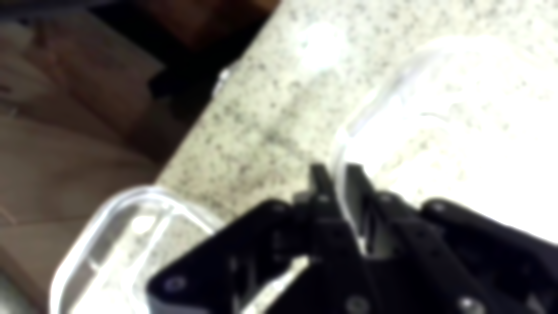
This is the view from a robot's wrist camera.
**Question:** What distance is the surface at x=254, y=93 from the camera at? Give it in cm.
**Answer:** 26.6 centimetres.

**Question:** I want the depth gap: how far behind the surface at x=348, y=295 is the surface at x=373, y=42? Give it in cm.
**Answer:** 18.0 centimetres.

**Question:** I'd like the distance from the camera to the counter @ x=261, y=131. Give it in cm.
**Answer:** 26.1 centimetres.

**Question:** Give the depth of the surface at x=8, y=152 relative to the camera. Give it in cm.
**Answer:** 57.1 centimetres.

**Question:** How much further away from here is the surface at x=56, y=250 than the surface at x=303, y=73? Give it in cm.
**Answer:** 16.2 centimetres.

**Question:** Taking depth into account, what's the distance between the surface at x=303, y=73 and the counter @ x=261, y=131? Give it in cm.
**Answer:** 5.8 centimetres.

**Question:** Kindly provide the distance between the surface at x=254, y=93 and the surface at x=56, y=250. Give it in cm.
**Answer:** 36.1 centimetres.

